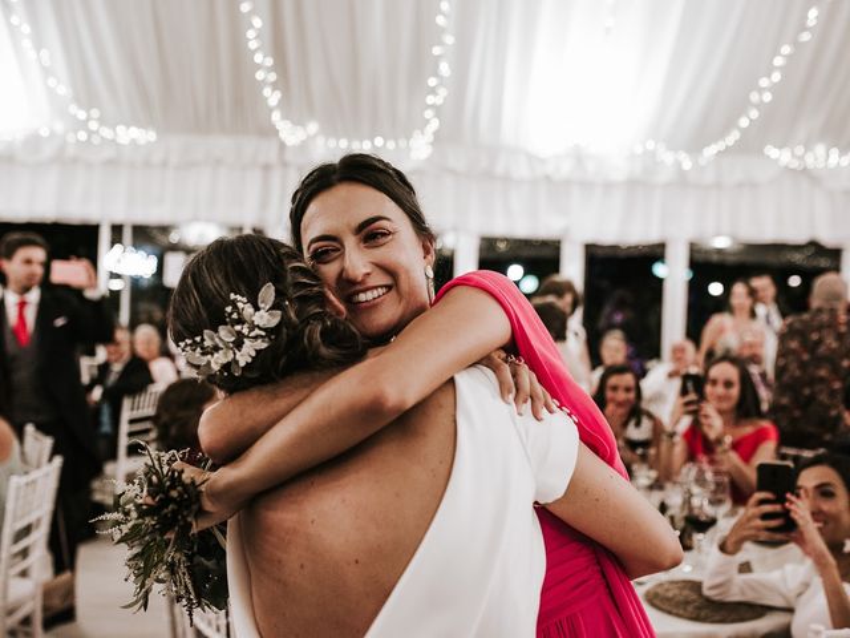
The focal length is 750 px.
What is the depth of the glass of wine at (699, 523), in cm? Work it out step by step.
Opposite edges: (690, 489), (704, 553)
Physical span ≈ 21.6 cm
Apparent span = sqrt((704 - 690)^2 + (553 - 489)^2) = 66 px
Distance from the camera = focal length * physical span / apparent span = 750 * 21.6 / 66 = 245.5 cm
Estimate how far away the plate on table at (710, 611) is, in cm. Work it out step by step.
Opposite edges: (647, 588), (762, 617)
Physical span ≈ 32.4 cm
Apparent span = sqrt((762 - 647)^2 + (617 - 588)^2) = 119 px
Distance from the camera = focal length * physical span / apparent span = 750 * 32.4 / 119 = 204.2 cm
